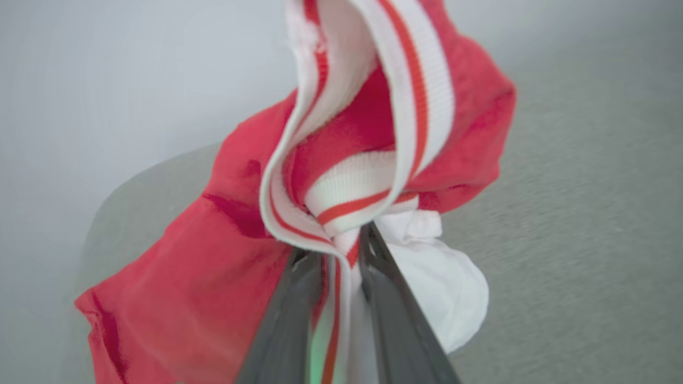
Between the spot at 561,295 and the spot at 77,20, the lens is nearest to the spot at 561,295.
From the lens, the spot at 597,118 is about 0.25 metres away.
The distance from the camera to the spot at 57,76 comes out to 0.31 metres.
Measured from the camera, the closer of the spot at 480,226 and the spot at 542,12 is the spot at 480,226.
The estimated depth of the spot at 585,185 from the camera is 0.22 metres.
